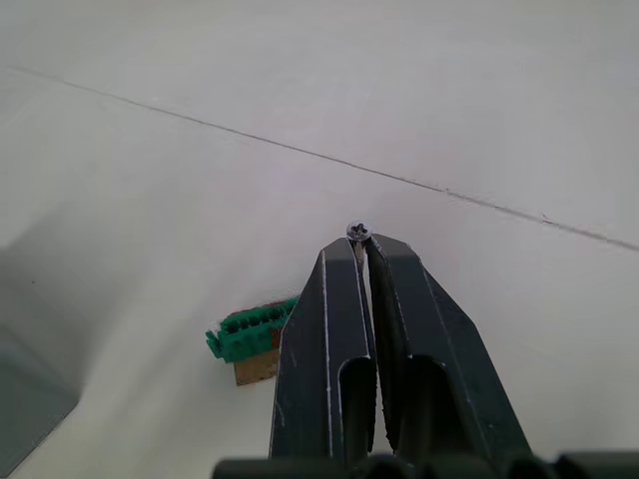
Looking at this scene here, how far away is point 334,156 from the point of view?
0.698 ft

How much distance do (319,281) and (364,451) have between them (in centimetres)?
3.0

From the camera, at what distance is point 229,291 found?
0.160 m

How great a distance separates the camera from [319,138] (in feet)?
0.738

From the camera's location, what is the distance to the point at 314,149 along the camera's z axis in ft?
0.717

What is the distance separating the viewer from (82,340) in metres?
0.150

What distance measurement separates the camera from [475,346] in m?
0.064

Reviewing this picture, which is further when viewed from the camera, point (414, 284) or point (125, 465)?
point (125, 465)

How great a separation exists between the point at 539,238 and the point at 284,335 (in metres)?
0.137

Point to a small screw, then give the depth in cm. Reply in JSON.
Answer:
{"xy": [357, 231], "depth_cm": 10.8}

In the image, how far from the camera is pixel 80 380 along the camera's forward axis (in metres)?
0.139

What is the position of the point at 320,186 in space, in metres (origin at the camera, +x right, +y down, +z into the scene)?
(0.000, -0.025, 0.198)

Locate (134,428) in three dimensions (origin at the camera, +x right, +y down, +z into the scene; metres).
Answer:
(-0.060, 0.062, 0.127)

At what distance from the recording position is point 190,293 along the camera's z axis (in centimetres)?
16.1

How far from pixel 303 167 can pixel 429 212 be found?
0.232 ft

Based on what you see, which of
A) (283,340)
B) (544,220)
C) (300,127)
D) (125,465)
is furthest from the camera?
(300,127)

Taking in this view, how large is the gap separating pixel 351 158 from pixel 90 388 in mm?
154
